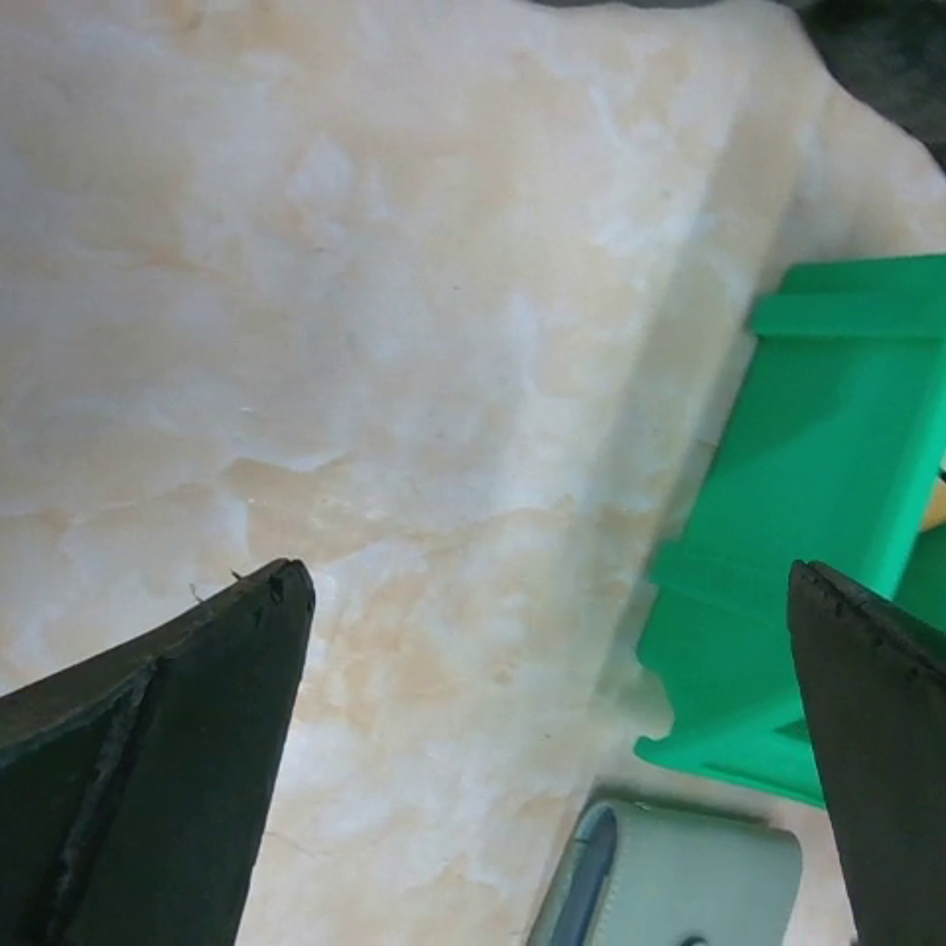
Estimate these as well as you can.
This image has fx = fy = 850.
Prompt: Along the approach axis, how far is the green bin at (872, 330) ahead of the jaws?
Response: 4.4 inches ahead.

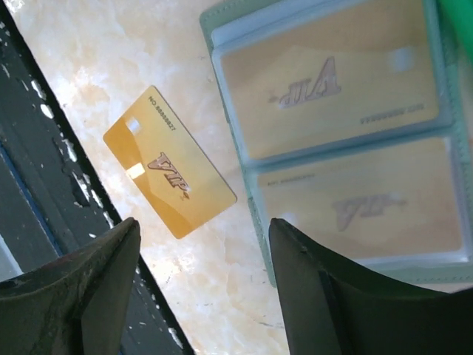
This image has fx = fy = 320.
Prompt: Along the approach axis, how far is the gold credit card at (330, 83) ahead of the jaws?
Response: 1.9 inches ahead.

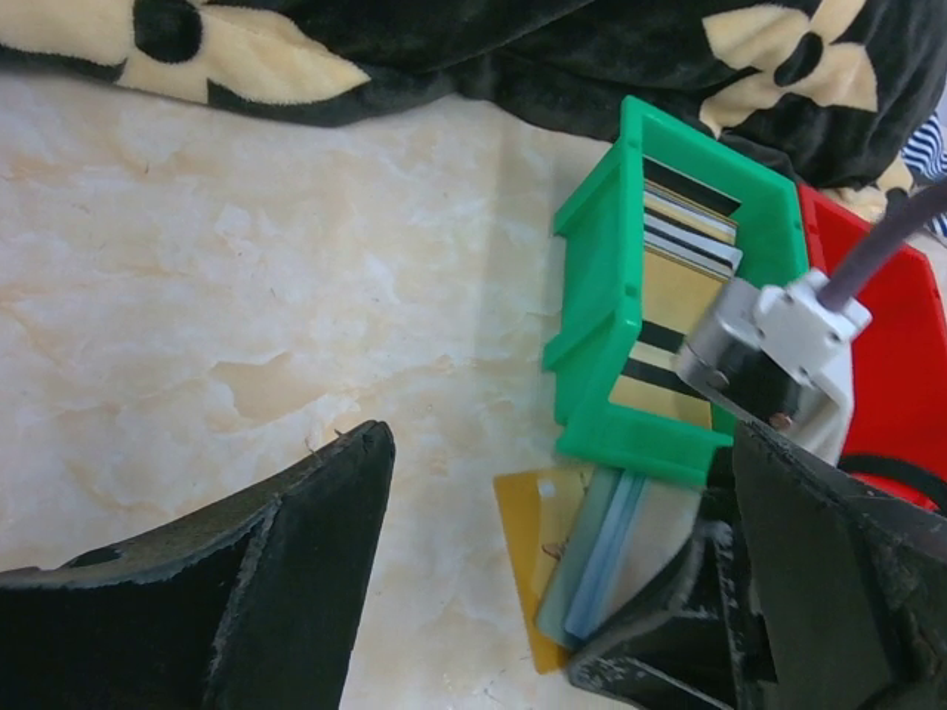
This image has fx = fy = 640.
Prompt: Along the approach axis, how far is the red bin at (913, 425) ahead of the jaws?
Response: 5.5 inches ahead.

